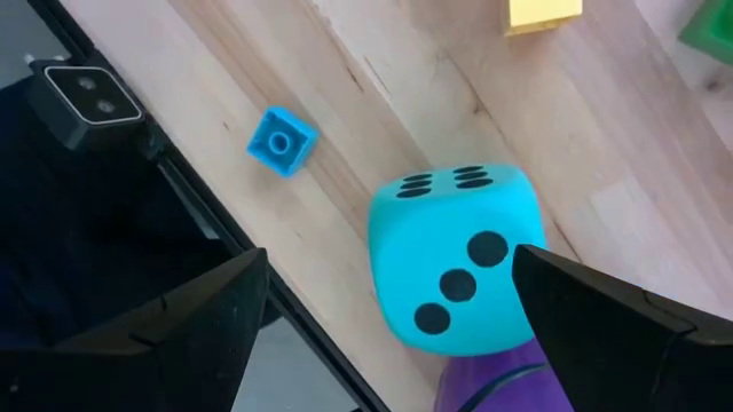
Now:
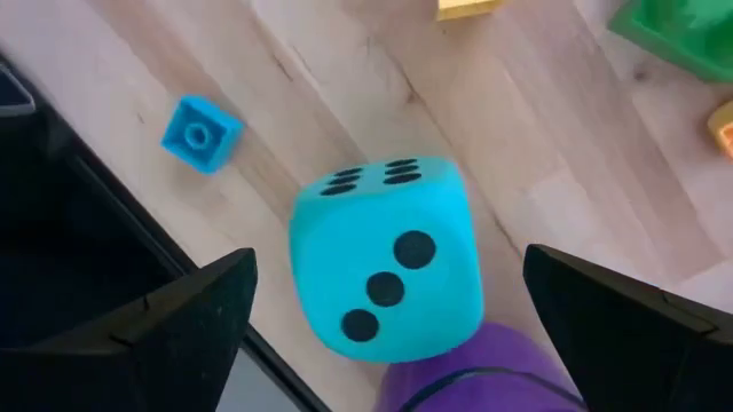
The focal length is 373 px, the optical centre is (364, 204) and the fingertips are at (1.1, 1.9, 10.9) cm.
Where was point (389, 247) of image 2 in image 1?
[463, 246]
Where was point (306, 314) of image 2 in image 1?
[382, 305]
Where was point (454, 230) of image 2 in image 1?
[526, 232]
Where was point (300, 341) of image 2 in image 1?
[365, 335]
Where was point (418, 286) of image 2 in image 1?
[489, 284]
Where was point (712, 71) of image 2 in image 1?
out of view
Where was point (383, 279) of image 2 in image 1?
[455, 276]
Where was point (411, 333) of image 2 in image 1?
[481, 328]
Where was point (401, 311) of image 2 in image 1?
[472, 307]
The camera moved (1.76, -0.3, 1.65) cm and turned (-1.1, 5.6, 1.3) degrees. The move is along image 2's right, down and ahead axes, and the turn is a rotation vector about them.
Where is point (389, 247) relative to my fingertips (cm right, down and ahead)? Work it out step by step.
Same point in image 1: (463, 246)
Lens distortion: small
Without the rotation = (463, 246) rotated by (1.1, -5.6, -1.3) degrees = (426, 236)
Shift in x = 426 − 389 = 37 px
Pixels from centre = 426 − 364 = 62 px
Depth = (focal length × move right − pixels from centre × move ahead) / shift = (373 × 1.76 − 62 × 1.65) / 37 = (656.48 − 102.3) / 37 = 554.18 / 37 = 15.0 cm
Right of the camera = (x − centre x) × depth / focal length = (389 − 364) × 15.0 / 373 = 1.0 cm
Down from the camera = (y − centre y) × depth / focal length = (247 − 204) × 15.0 / 373 = 1.7 cm
Offset = (right, down, depth) − fingertips = (1.0, 1.7, 15.0) − (1.1, 1.9, 10.9) = (-0.1, -0.2, 4.1) cm
Between the fingers? no
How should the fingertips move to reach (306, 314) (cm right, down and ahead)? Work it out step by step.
Same point in image 1: (382, 305)
Lens distortion: small
Without the rotation = (382, 305) rotated by (1.1, -5.6, -1.3) degrees = (348, 297)
Shift in x = 348 − 306 = 42 px
Pixels from centre = 348 − 364 = -16 px
Depth = (focal length × move right − pixels from centre × move ahead) / shift = (373 × 1.76 − (-16) × 1.65) / 42 = (656.48 − (-26.4)) / 42 = 682.88 / 42 = 16.3 cm
Right of the camera = (x − centre x) × depth / focal length = (306 − 364) × 16.3 / 373 = -2.5 cm
Down from the camera = (y − centre y) × depth / focal length = (314 − 204) × 16.3 / 373 = 4.8 cm
Offset = (right, down, depth) − fingertips = (-2.5, 4.8, 16.3) − (1.1, 1.9, 10.9) = (-3.6, 2.9, 5.4) cm
Between the fingers? no
